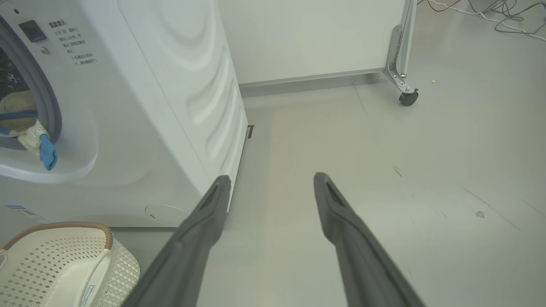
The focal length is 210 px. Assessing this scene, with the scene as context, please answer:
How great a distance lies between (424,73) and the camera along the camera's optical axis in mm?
922

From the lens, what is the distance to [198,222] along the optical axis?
0.08 m

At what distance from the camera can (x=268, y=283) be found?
43.4 centimetres

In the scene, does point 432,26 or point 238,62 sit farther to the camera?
point 432,26

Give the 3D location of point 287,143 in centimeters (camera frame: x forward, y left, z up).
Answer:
(72.7, -4.5, 3.5)

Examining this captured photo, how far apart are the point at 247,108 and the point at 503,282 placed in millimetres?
892

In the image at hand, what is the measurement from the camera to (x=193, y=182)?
1.266 feet

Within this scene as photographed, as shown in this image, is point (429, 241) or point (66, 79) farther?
point (429, 241)

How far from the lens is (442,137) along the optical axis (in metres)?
0.66

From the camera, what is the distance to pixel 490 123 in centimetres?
66.9

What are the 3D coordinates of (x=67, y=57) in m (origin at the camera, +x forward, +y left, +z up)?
(0.225, 0.235, 0.109)

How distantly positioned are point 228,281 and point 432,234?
18.15 inches

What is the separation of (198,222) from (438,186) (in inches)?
25.80

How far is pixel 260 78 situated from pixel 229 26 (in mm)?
228

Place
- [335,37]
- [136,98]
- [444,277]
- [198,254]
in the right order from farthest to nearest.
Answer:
1. [335,37]
2. [444,277]
3. [136,98]
4. [198,254]

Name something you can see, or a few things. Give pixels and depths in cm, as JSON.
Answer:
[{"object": "washing machine", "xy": [141, 127], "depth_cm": 29.5}, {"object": "caster wheel", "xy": [408, 98], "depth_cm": 76.8}]

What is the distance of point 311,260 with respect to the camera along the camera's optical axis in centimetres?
45.3

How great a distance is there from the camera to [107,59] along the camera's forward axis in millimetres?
226
